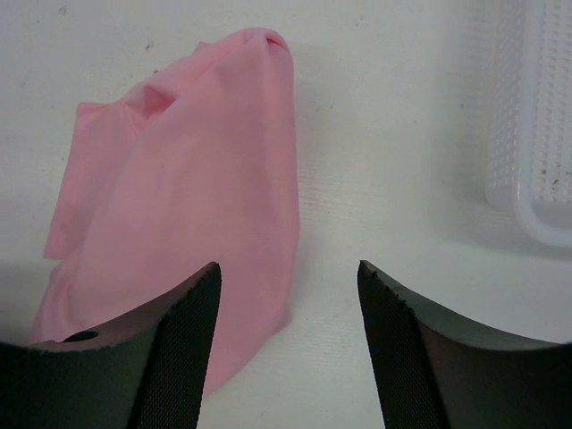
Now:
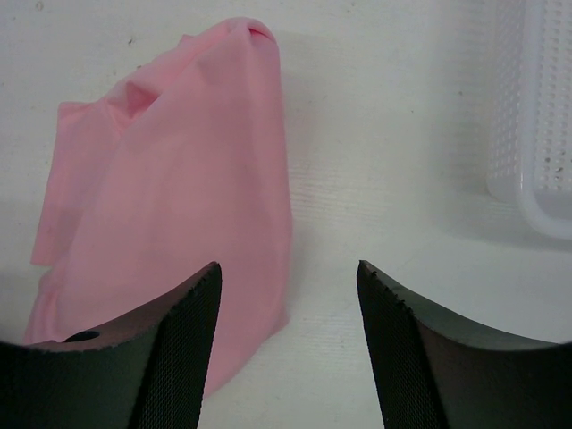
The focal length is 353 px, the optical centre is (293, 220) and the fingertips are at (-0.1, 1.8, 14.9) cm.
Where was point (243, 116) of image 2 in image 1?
[257, 121]
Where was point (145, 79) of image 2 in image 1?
[162, 83]
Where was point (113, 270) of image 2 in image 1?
[125, 265]
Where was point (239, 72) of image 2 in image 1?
[256, 80]
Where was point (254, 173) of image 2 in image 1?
[264, 176]
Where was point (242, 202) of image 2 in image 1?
[252, 203]
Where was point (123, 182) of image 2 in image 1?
[138, 181]
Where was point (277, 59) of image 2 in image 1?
[291, 68]
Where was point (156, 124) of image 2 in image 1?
[173, 126]
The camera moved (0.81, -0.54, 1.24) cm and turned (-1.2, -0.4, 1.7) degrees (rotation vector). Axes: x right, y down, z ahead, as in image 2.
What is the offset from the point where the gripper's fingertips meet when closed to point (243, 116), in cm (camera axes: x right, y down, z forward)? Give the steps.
In image 1: (257, 121)
Lens distortion: small
Corrected for the turn = (257, 121) rotated by (1.2, 0.4, -1.7) degrees = (256, 114)
Disparity in x = 256 - 243 = 13 px
Pixels from centre = 256 - 293 = -37 px
Depth = (focal length * move right - pixels from centre * move ahead) / disparity = (353 * 0.81 - (-37) * 1.24) / 13 = (285.93 - (-45.88)) / 13 = 331.81 / 13 = 25.5 cm
Right of the camera = (x - centre x) * depth / focal length = (243 - 293) * 25.5 / 353 = -3.6 cm
Down from the camera = (y - centre y) * depth / focal length = (116 - 220) * 25.5 / 353 = -7.5 cm
From the fingertips = (right, down, depth) - fingertips = (-3.6, -7.5, 25.5) - (-0.1, 1.8, 14.9) = (-3.5, -9.3, 10.6) cm
Between the fingers? no
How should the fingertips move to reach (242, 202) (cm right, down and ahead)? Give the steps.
In image 1: (252, 203)
Lens distortion: small
Corrected for the turn = (252, 203) rotated by (1.2, 0.4, -1.7) degrees = (254, 197)
Disparity in x = 254 - 242 = 12 px
Pixels from centre = 254 - 293 = -39 px
Depth = (focal length * move right - pixels from centre * move ahead) / disparity = (353 * 0.81 - (-39) * 1.24) / 12 = (285.93 - (-48.36)) / 12 = 334.29 / 12 = 27.9 cm
Right of the camera = (x - centre x) * depth / focal length = (242 - 293) * 27.9 / 353 = -4.0 cm
Down from the camera = (y - centre y) * depth / focal length = (202 - 220) * 27.9 / 353 = -1.4 cm
From the fingertips = (right, down, depth) - fingertips = (-4.0, -1.4, 27.9) - (-0.1, 1.8, 14.9) = (-3.9, -3.2, 13.0) cm
Between the fingers? no
